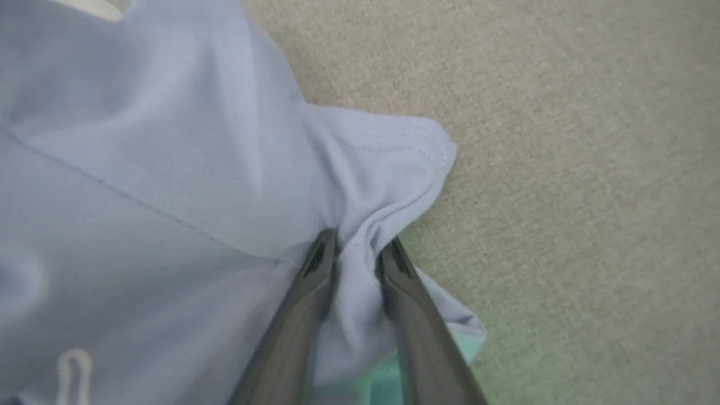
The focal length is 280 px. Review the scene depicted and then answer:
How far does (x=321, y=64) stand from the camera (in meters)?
0.146

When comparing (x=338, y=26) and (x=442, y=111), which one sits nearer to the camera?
(x=442, y=111)

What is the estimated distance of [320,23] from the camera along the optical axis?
158 millimetres

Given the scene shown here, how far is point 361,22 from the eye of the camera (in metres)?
0.154

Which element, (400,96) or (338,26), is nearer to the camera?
(400,96)

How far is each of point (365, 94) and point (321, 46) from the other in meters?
0.043

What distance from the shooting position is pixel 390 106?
0.133 m

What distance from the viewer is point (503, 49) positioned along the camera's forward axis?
0.426ft

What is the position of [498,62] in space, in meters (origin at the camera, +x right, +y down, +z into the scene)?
(0.065, -0.065, 0.128)

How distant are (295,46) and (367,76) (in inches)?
1.88

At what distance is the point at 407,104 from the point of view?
132mm

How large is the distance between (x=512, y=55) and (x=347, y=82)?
0.260 feet

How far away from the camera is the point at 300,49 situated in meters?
0.153

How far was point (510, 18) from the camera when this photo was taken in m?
0.135

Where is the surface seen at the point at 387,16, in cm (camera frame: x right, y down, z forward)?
(1.6, -10.2, 15.2)

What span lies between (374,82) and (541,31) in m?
0.085
